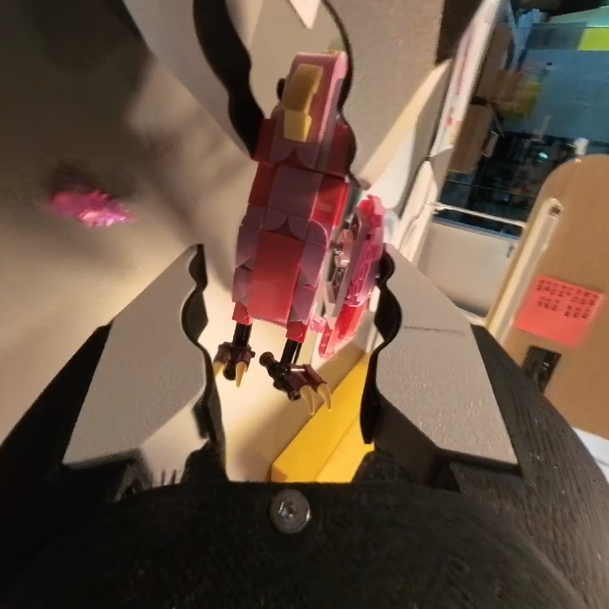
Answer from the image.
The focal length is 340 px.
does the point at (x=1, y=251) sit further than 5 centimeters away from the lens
Yes
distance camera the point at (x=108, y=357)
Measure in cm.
Looks like 8.1 centimeters.
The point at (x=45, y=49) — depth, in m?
The camera is 0.090 meters from the point at (x=45, y=49).
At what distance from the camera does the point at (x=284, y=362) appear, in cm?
14.2 centimeters from the camera.
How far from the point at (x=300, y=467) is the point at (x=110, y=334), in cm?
Around 35.4 centimeters.
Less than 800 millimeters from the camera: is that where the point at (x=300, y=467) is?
Yes
